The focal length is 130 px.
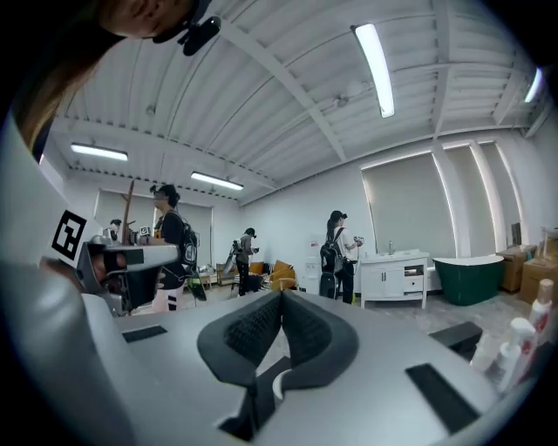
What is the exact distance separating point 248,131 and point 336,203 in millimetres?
2370

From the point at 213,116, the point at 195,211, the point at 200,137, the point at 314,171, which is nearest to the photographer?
the point at 213,116

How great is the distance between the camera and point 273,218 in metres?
4.148

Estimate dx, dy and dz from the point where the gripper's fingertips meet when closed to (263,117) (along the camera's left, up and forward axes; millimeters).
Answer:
(260, 1747, 1668)

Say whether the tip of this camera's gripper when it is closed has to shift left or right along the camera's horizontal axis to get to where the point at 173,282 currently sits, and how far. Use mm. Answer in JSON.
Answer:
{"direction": "left", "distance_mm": 957}

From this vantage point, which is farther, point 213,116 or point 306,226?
point 306,226

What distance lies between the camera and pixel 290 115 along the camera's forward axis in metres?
1.771

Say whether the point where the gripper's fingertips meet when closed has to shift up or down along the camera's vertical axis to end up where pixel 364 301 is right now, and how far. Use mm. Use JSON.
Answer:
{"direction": "down", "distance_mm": 1411}

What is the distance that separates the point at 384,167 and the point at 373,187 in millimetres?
532

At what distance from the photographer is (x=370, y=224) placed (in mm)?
2419

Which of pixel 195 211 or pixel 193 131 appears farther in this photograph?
pixel 195 211

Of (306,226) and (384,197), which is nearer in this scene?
(384,197)

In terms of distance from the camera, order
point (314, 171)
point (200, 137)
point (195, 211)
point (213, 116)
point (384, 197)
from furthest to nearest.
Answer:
point (195, 211) > point (314, 171) > point (384, 197) > point (200, 137) > point (213, 116)

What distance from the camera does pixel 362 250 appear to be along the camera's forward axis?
8.087 ft

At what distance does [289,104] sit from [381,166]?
228.1 cm

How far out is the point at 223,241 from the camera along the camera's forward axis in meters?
4.729

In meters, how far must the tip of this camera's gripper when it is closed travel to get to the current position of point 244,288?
3.605

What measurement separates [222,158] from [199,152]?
53.2 cm

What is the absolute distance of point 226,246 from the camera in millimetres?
4774

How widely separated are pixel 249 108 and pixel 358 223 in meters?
2.921

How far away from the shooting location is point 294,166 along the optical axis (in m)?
3.230

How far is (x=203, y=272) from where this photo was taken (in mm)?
3886

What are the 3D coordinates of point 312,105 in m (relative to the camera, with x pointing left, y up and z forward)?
(-0.442, 1.613, 1.438)

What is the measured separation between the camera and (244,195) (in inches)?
194.31

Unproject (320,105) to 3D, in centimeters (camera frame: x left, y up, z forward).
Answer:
(-56.3, 165.1, 145.6)

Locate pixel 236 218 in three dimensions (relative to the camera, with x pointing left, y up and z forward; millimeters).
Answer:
(1767, 182, 5179)

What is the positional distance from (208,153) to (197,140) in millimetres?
420
